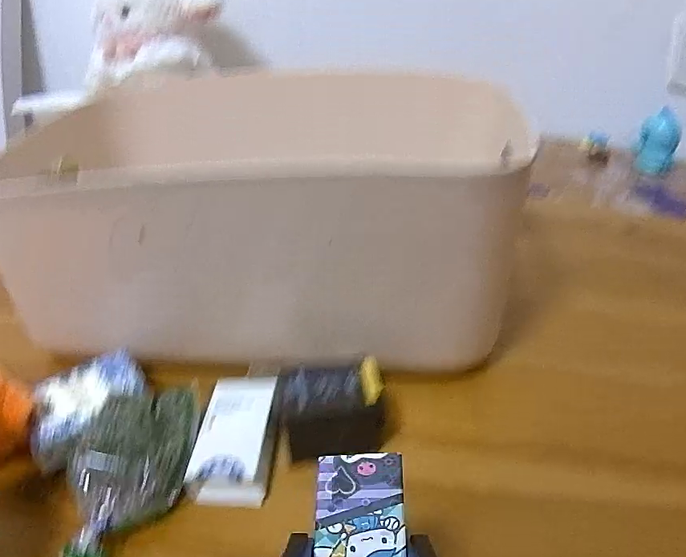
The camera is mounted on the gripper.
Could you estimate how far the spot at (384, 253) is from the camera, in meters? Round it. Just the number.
0.25

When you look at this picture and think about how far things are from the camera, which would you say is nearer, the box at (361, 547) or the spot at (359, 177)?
box at (361, 547)

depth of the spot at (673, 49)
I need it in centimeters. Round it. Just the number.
58

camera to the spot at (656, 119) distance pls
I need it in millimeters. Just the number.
565

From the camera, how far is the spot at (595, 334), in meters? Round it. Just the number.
0.34

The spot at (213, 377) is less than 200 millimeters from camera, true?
No

